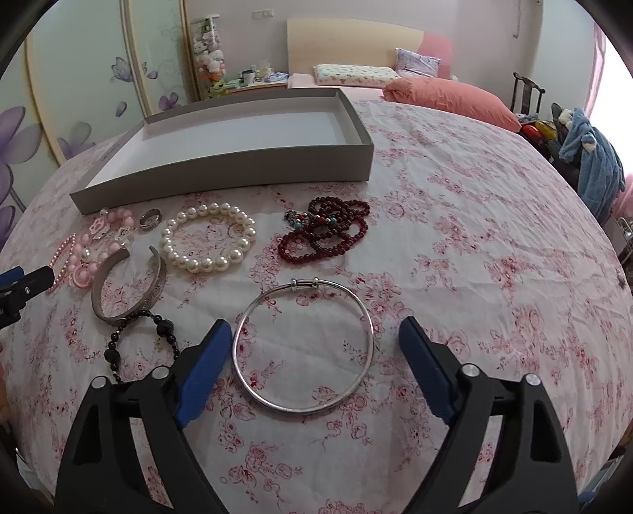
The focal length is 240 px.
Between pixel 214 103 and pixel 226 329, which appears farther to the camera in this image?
pixel 214 103

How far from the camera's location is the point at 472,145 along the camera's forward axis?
0.263 meters

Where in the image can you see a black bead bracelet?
(164, 328)

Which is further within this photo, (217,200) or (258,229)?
(217,200)

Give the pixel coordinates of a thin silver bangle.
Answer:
(303,397)

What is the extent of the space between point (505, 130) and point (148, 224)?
636 millimetres

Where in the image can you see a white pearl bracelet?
[208,241]

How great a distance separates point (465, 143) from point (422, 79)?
3.591 feet

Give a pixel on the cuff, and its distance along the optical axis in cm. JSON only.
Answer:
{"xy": [154, 289], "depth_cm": 12.8}

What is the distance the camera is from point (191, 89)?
159.5 centimetres

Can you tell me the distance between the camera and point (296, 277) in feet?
0.453

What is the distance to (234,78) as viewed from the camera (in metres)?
1.648

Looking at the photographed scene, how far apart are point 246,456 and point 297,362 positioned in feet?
0.178

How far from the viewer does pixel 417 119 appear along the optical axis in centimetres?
30.7

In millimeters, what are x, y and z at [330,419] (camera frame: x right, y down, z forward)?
(6, 73, 91)

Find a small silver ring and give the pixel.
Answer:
(150, 218)

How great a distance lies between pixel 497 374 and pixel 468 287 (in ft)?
0.192

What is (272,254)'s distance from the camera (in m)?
0.148

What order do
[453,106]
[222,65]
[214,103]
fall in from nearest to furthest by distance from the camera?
[214,103] < [453,106] < [222,65]

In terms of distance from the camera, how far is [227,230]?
0.532 ft

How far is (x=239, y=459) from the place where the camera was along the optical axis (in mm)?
77

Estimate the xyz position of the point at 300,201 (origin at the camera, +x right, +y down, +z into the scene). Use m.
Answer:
(-0.011, -0.042, 0.179)
